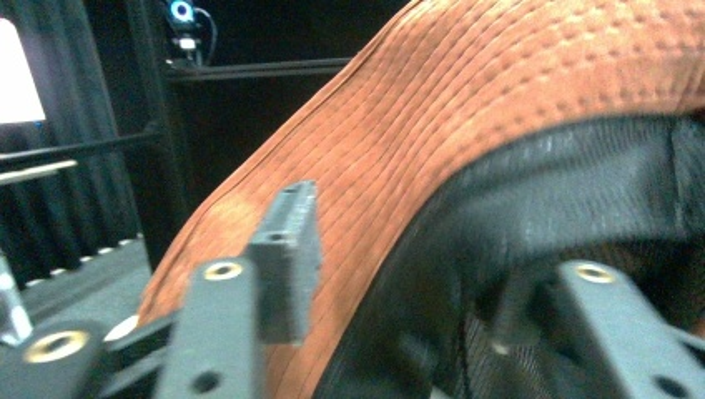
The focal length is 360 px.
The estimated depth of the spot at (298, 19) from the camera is 1.19 metres.
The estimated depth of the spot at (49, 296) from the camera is 1.75 metres.
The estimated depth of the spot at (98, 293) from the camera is 1.77 metres.
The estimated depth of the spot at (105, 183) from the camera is 2.09 metres.
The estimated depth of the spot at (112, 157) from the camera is 2.10 metres.
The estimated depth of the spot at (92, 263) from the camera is 2.06 metres.
